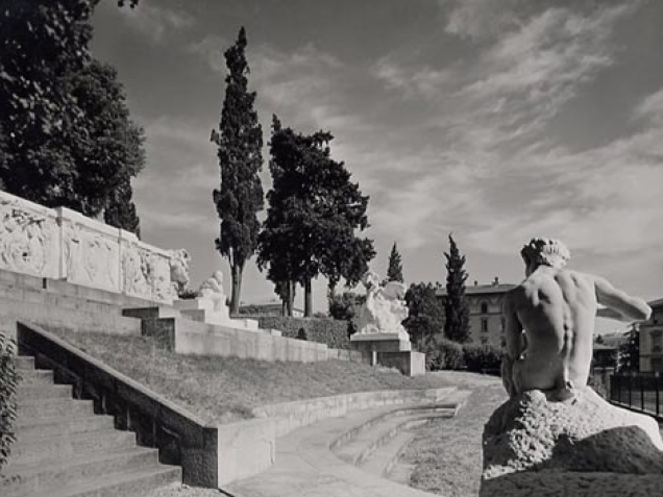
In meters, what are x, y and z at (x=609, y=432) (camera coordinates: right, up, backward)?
(1.50, -1.00, -3.25)

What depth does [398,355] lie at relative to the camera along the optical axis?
22398mm

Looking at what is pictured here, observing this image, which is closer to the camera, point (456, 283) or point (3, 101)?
point (3, 101)

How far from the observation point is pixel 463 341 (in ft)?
180

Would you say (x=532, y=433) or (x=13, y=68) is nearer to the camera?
(x=532, y=433)

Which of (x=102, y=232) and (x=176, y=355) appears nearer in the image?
(x=176, y=355)

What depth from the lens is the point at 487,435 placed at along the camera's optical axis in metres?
3.74

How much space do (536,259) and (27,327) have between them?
5.91m

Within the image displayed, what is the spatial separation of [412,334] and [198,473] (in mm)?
47991

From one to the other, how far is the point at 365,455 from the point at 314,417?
76.5 inches

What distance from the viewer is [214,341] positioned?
10.8m

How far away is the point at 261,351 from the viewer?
13011 mm

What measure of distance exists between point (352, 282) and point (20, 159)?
83.8 feet

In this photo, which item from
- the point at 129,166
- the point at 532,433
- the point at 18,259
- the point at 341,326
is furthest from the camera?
the point at 341,326

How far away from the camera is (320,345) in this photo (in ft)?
56.2

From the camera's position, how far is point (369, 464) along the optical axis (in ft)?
28.4

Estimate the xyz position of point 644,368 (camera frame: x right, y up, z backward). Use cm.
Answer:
(3247, -1242, -6247)

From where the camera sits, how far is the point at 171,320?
31.8 feet

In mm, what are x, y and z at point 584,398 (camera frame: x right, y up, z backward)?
(1515, -900, -3609)

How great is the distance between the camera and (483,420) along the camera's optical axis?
45.8 ft

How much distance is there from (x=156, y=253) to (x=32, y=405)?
11.6 meters

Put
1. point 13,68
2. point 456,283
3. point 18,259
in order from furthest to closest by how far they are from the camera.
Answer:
point 456,283 > point 18,259 > point 13,68

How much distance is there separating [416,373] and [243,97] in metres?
23.0
